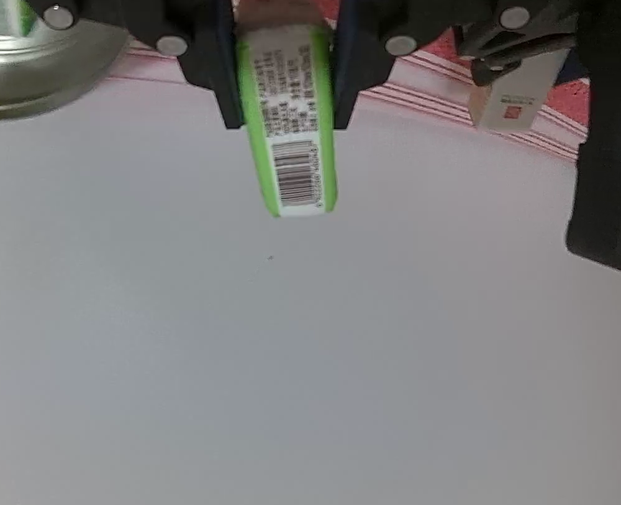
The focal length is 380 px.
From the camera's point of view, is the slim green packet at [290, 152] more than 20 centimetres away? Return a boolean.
false
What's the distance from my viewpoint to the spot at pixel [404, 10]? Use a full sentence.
In this image, the depth of the spot at pixel [404, 10] is roughly 6.4 centimetres.
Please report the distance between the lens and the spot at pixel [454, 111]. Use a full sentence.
The z-distance from the camera to the spot at pixel [454, 111] is 36.3 centimetres.
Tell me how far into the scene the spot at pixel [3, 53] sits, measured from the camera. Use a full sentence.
The spot at pixel [3, 53] appears at a camera distance of 19.1 centimetres.
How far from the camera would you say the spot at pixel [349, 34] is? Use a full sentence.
The spot at pixel [349, 34] lies at roughly 7.4 centimetres from the camera.
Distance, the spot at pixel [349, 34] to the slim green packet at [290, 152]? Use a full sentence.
Measured in 3D, the distance from the spot at pixel [349, 34] to the slim green packet at [290, 152] is 4.4 centimetres.
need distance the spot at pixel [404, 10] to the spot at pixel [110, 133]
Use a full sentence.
The Euclidean distance from the spot at pixel [404, 10] to the spot at pixel [110, 133] measures 32.3 centimetres.
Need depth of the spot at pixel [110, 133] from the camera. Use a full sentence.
The spot at pixel [110, 133] appears at a camera distance of 30.7 centimetres.
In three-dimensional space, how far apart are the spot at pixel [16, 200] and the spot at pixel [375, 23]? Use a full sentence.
distance from the spot at pixel [16, 200] to the spot at pixel [375, 23] is roughly 32.9 centimetres
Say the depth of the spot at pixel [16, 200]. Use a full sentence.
The camera is separated from the spot at pixel [16, 200] by 26.0 centimetres.
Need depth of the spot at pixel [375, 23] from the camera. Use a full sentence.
Looking through the camera, the spot at pixel [375, 23] is about 7.0 centimetres away.
